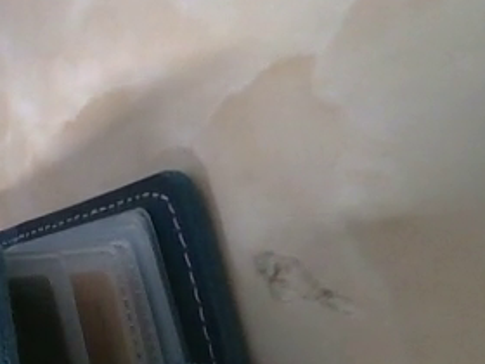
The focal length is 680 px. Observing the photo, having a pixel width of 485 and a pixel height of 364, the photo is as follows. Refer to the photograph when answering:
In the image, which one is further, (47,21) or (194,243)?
(47,21)

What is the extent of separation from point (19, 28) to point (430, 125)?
0.282ft

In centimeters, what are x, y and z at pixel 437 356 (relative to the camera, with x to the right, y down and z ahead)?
(2.3, 2.1, 8.6)

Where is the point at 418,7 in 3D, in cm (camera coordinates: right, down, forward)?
(1.8, -1.9, 8.0)

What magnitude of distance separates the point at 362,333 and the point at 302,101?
0.031 metres

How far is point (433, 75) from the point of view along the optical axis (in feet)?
0.263

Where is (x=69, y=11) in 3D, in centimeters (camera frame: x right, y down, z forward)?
(-3.1, -3.0, 12.1)

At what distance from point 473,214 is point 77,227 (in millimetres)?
63

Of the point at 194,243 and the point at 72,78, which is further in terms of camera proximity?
the point at 72,78

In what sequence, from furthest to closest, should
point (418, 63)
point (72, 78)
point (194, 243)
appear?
1. point (72, 78)
2. point (194, 243)
3. point (418, 63)

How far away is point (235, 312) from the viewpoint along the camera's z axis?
106mm

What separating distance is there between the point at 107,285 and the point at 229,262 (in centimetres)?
2.0

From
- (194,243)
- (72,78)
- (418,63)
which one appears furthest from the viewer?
(72,78)

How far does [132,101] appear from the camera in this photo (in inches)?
4.50

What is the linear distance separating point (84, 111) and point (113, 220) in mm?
27

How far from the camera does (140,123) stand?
0.374ft

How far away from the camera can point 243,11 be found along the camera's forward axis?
96 mm

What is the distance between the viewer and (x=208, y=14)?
0.100 metres

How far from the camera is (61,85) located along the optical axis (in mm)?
127

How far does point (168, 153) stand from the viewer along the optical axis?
0.111m

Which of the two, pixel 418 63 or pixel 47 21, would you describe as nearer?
pixel 418 63

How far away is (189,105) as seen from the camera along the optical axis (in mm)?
105
